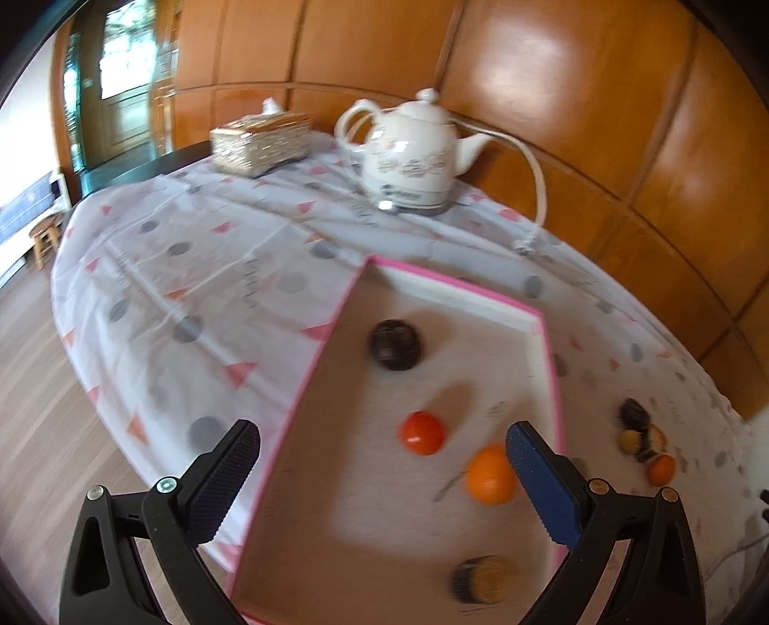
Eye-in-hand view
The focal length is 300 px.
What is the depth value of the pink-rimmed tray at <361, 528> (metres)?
0.147

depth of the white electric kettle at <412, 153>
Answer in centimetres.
34.1

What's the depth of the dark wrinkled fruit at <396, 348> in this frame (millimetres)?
211

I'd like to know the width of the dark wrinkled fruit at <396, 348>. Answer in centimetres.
3.7

